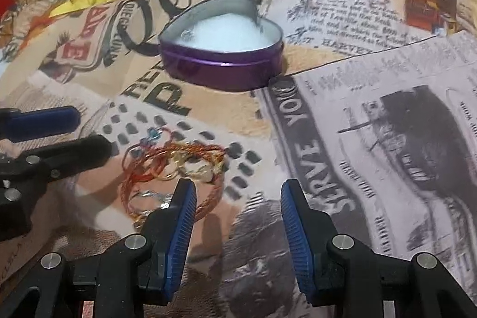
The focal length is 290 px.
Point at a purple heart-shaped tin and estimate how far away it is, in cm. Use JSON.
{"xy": [223, 53], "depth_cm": 20.2}
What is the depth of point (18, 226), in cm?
8.1
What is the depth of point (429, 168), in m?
0.157
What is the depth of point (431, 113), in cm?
18.0
